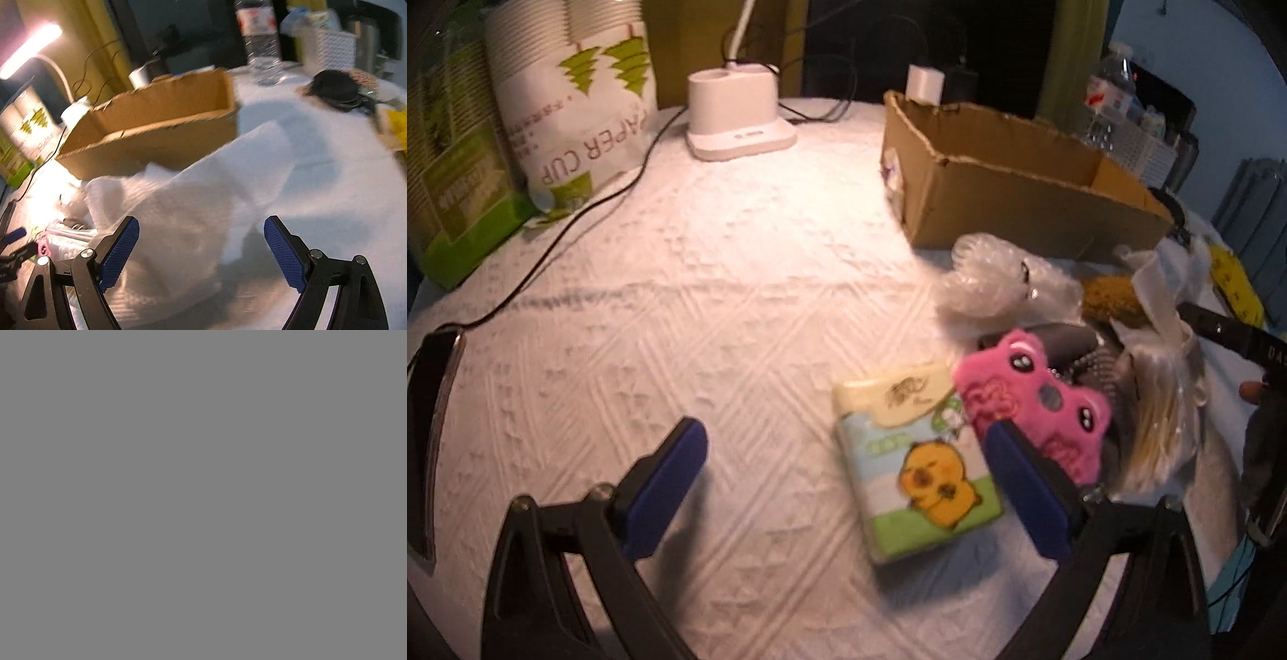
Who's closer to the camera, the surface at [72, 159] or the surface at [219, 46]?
the surface at [72, 159]
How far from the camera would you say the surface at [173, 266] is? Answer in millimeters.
123 millimetres
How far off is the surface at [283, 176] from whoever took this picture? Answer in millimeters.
159 millimetres
